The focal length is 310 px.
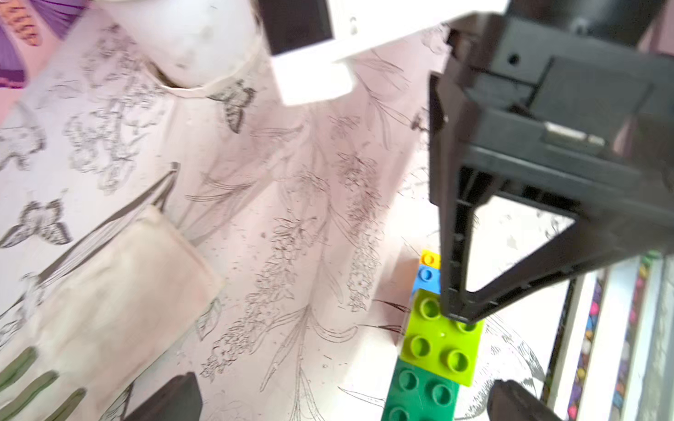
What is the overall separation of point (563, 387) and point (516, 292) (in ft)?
0.693

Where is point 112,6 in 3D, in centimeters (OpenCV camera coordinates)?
(-20.1, -17.1, 28.8)

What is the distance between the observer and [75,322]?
312 mm

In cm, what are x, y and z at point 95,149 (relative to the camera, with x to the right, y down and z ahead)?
(-30.0, -7.0, 39.7)

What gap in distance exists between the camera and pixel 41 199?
15.14 inches

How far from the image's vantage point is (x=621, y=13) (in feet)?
0.299

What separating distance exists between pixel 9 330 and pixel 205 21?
14.51 inches

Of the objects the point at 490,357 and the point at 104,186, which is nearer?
the point at 490,357

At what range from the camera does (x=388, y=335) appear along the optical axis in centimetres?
28.0

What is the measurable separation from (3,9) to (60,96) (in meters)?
0.138

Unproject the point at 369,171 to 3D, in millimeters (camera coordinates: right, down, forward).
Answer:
(35, -39, 335)

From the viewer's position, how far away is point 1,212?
0.387 meters

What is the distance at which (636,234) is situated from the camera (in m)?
0.081

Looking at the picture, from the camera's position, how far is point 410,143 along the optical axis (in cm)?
33.8

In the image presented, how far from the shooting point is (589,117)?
0.086 metres

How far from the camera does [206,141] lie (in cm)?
37.6

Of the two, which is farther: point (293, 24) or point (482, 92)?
point (293, 24)

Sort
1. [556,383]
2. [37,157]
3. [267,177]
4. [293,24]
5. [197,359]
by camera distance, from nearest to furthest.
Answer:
1. [293,24]
2. [556,383]
3. [197,359]
4. [267,177]
5. [37,157]

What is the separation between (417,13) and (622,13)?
0.061 m

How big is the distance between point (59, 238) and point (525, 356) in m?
0.501

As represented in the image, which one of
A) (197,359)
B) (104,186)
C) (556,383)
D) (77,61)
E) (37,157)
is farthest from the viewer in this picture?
(77,61)

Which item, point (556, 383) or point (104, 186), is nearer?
point (556, 383)

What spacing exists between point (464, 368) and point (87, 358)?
35.1 cm
